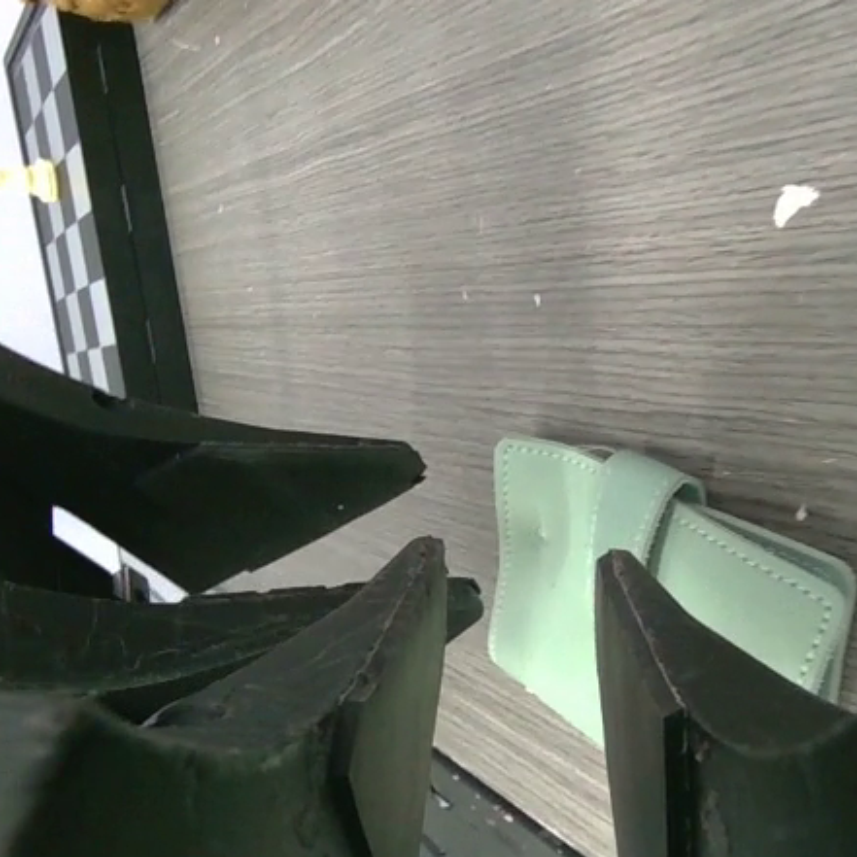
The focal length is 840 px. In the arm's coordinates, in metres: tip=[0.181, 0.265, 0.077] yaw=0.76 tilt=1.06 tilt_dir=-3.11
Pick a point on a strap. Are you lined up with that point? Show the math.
Strap: at (642, 484)
Spot straight below the gripper: (754, 500)
Error right in the picture: about -0.022 m
Error up in the picture: about 0.000 m
Picture right, in the arm's axes = (cos(yaw), sin(yaw)) = (cos(0.76), sin(0.76)) = (0.725, 0.689)
Picture up, in the arm's axes = (-sin(yaw), cos(yaw)) = (-0.689, 0.725)
Move = error right * picture right + error up * picture up = -0.022 * (0.725, 0.689) + 0.000 * (-0.689, 0.725) = (-0.016, -0.015) m
New position = tip + move = (0.181, 0.265) + (-0.016, -0.015) = (0.165, 0.250) m
Distance to move = sqrt((-0.016)^2 + (-0.015)^2) = 0.022 m
Lined up (within 0.02 m)? 0.022 >= 0.02, so no
